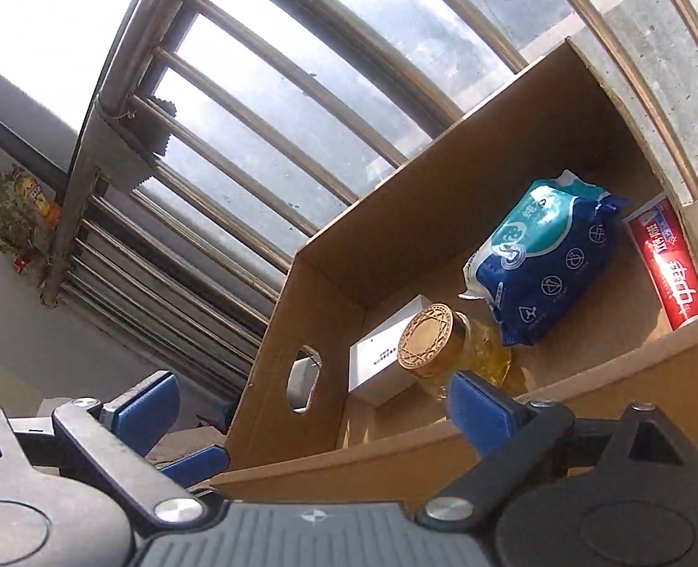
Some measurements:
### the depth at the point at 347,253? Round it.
~19 inches

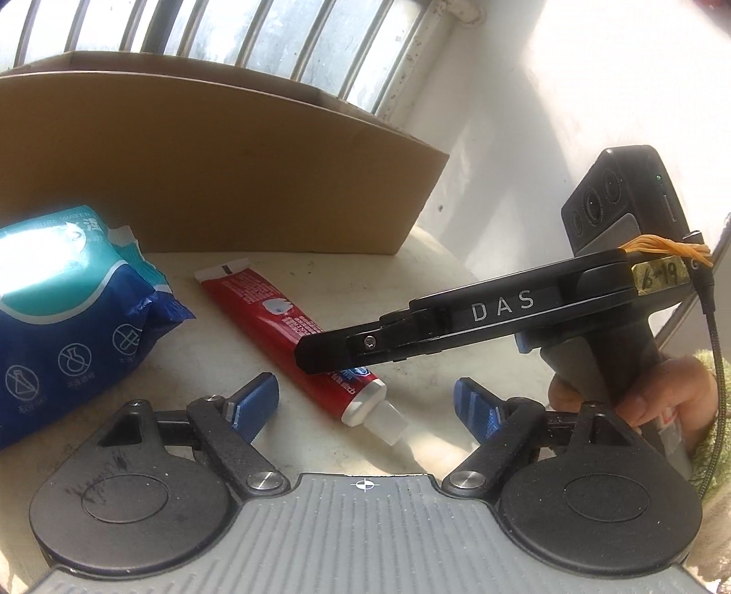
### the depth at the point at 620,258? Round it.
~4 inches

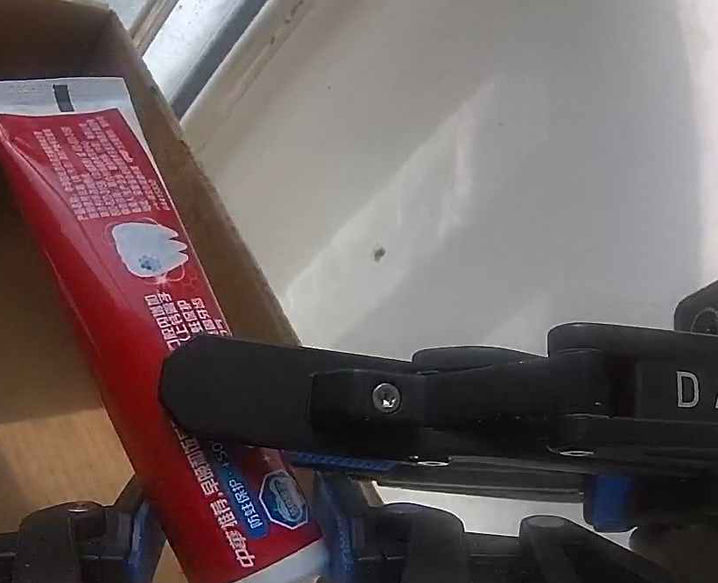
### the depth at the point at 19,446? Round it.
~9 inches

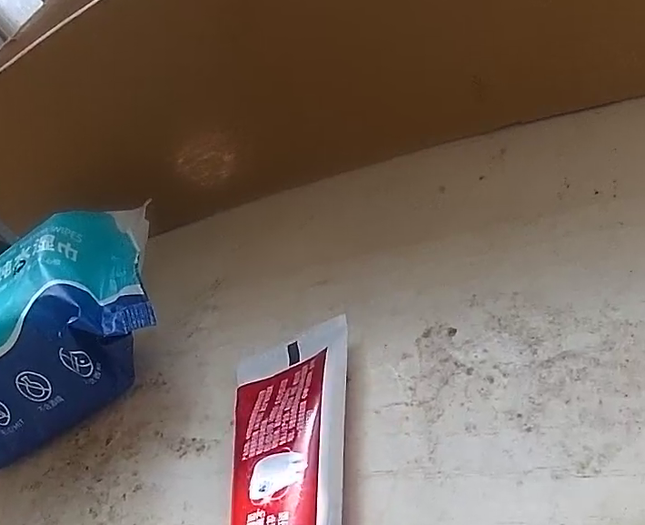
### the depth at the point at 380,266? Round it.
~9 inches

